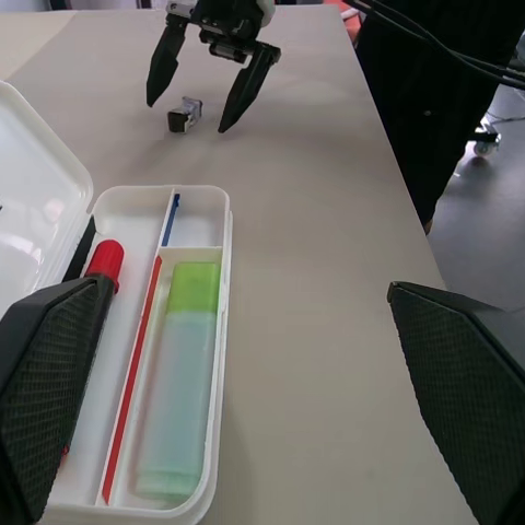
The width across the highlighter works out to 2.6 centimetres.
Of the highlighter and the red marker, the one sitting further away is the red marker.
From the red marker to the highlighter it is 8.2 centimetres.
